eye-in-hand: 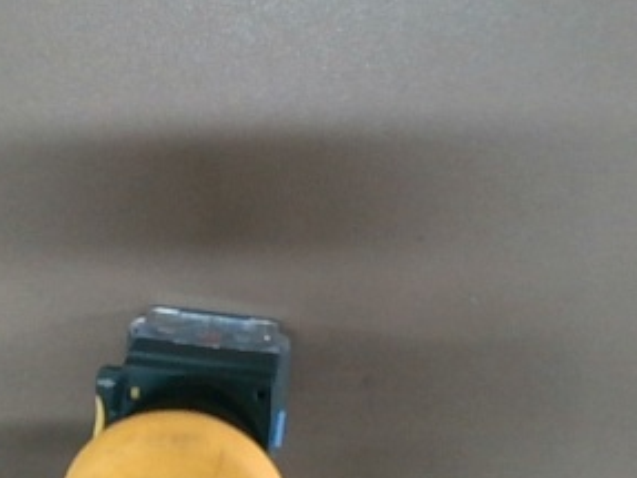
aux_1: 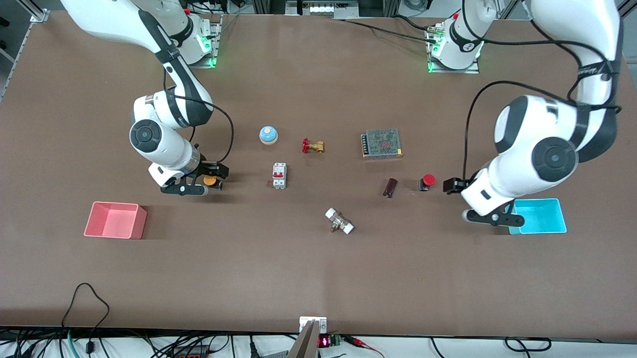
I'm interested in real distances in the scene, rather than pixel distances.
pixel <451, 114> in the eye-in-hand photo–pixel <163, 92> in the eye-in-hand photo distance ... 6.8 centimetres
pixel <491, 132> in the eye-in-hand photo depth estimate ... 20.7 centimetres
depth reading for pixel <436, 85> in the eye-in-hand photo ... 20.4 centimetres
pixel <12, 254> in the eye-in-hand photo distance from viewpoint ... 20.6 centimetres
